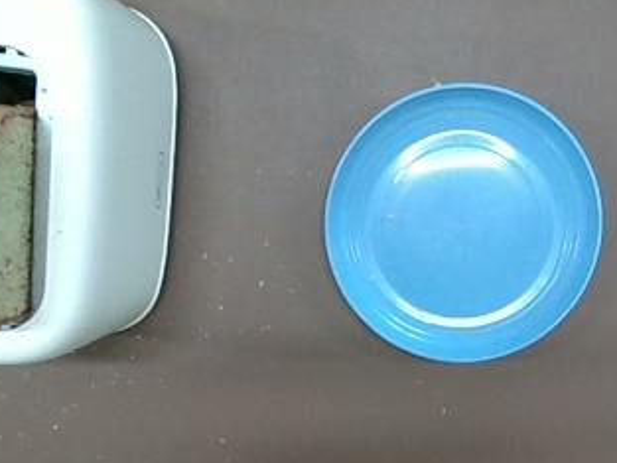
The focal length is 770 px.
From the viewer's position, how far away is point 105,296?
464mm

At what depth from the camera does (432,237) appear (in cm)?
56.2

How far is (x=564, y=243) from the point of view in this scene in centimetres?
54.4

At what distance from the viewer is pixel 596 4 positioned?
1.798 ft

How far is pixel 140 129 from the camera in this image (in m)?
0.493

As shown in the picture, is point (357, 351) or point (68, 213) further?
point (357, 351)

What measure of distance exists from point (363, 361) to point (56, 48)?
0.300 m

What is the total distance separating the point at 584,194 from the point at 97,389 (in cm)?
39.4

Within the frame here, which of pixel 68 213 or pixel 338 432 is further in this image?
pixel 338 432

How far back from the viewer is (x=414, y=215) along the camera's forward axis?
1.845 feet

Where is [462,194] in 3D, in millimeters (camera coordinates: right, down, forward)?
(113, -27, 558)

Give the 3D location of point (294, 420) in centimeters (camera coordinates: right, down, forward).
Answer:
(-1.1, 14.7, 58.6)

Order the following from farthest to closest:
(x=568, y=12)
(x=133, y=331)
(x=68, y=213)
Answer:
(x=133, y=331) > (x=568, y=12) > (x=68, y=213)

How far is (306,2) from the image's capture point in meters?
0.568

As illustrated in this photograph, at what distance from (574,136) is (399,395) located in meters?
0.233

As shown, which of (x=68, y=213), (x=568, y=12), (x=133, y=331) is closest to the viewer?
(x=68, y=213)

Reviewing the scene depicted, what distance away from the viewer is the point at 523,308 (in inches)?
21.73

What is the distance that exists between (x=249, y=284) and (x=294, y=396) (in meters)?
0.093

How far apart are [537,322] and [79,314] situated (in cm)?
31.2

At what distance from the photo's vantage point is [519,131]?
0.545m

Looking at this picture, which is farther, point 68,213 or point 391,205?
point 391,205

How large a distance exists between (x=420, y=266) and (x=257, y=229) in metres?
0.125

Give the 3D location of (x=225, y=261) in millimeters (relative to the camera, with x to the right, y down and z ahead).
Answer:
(-61, 24, 583)
